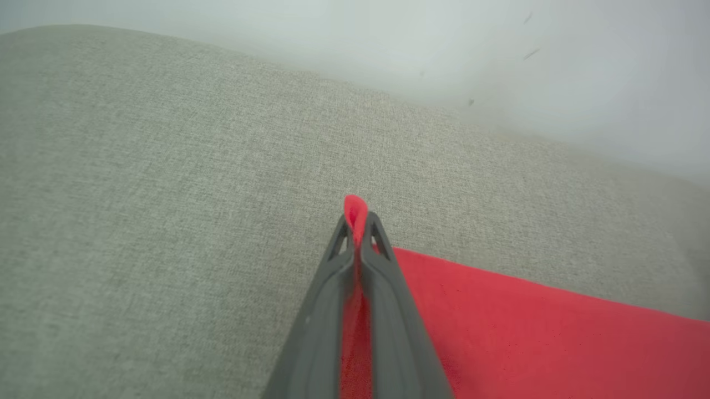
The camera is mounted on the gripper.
Where along the depth axis is point (89,175), counting from the camera?
=> Estimated at 13.0 cm.
Q: distance between point (89,175) and point (414,261)?
=> roughly 16.5 cm
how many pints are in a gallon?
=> 8 pints
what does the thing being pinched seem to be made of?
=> thin, soft fabric
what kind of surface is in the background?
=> a greyish, woven-looking surface with a pale wall behind it
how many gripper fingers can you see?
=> there are two gripper fingers.
Is it the case that point (520,177) lies farther from the camera than the spot at (166,194)? Return a boolean.
=> True
Distance of the spot at (166,194) relative to point (102,368)?
=> Somewhere around 7.3 cm.
